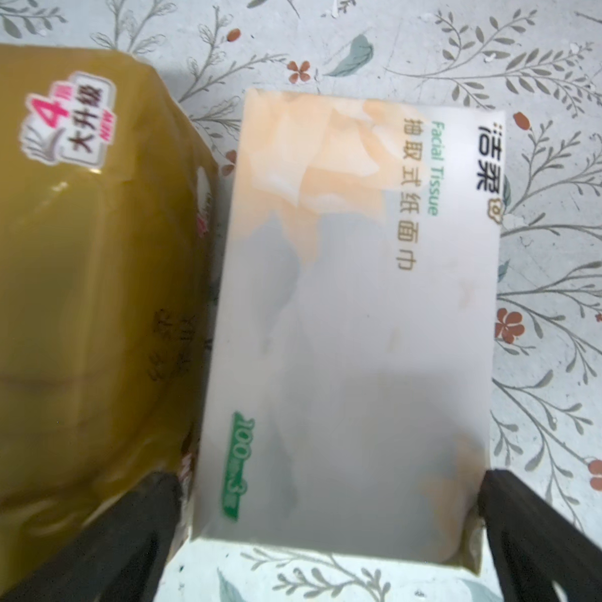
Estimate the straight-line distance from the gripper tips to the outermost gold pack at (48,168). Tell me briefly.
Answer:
109 millimeters from the fingertips.
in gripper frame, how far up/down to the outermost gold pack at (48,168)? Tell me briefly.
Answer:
Shift 77 millimeters up.
